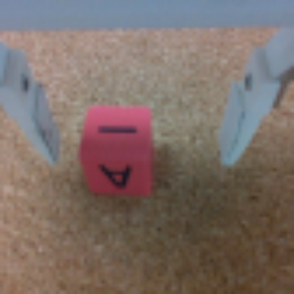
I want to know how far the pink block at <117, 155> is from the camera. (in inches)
about 7.0 inches
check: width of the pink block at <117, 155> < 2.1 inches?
yes
